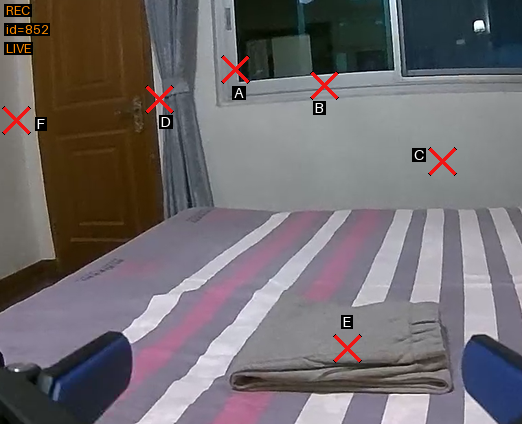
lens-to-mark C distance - 2.20 m.
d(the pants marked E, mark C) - 1.71 m.
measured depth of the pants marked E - 0.70 m.
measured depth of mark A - 2.43 m.
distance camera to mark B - 2.33 m.
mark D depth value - 2.45 m.
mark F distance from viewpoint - 2.62 m.
